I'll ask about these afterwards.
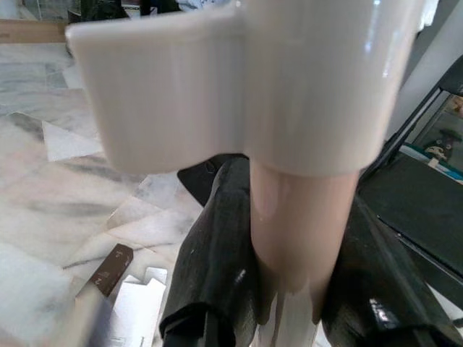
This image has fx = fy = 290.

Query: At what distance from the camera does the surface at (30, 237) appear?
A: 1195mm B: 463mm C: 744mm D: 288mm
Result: C
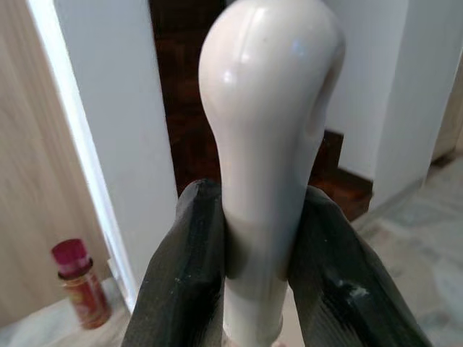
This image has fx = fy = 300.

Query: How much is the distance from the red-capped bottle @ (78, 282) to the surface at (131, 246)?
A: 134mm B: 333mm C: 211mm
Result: B
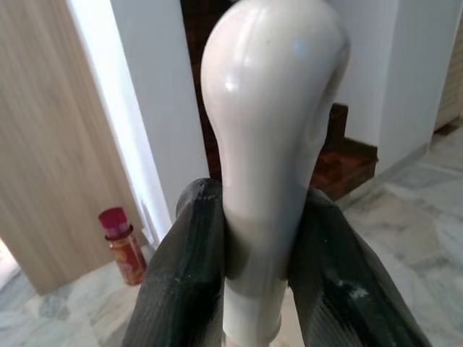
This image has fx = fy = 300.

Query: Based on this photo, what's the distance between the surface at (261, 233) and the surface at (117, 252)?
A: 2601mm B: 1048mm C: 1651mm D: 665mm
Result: B
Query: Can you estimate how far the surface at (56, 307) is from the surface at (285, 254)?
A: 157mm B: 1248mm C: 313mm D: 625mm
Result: B
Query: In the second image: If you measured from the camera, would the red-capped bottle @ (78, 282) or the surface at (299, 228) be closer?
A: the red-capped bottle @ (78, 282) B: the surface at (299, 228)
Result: B
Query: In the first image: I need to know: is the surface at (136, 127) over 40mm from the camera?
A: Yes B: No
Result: A
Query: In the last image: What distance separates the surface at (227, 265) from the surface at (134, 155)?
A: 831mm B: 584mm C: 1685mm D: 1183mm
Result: A
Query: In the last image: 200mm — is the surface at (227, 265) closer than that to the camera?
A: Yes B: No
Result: A
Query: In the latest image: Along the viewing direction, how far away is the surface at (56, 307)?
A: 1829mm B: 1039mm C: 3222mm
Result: B
